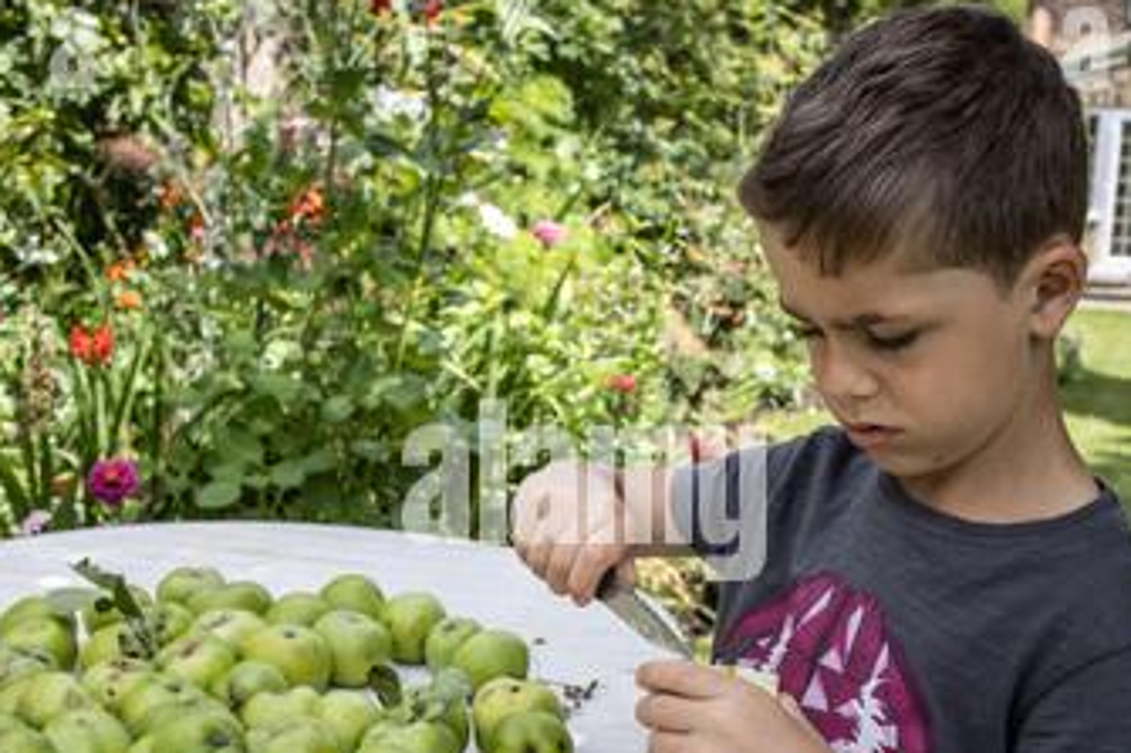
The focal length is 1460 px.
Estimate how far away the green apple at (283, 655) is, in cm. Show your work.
Opposite edges: (248, 636), (328, 683)
True span ≈ 9.7 cm
Span in the image = sqrt((328 - 248)^2 + (683 - 636)^2) = 93 px
Depth = focal length * true span / span in the image = 1460 * 9.7 / 93 = 152.3 cm
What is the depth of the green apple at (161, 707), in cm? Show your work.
Opposite edges: (119, 717), (201, 689)
True span ≈ 8.1 cm
Span in the image = sqrt((201 - 119)^2 + (717 - 689)^2) = 87 px
Depth = focal length * true span / span in the image = 1460 * 8.1 / 87 = 135.9 cm
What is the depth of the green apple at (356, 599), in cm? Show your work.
Opposite edges: (320, 590), (384, 604)
True span ≈ 7.8 cm
Span in the image = sqrt((384 - 320)^2 + (604 - 590)^2) = 66 px
Depth = focal length * true span / span in the image = 1460 * 7.8 / 66 = 172.5 cm
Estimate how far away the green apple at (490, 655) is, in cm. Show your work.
Opposite edges: (451, 661), (530, 661)
True span ≈ 8.5 cm
Span in the image = 530 - 451 = 79 px
Depth = focal length * true span / span in the image = 1460 * 8.5 / 79 = 157.1 cm
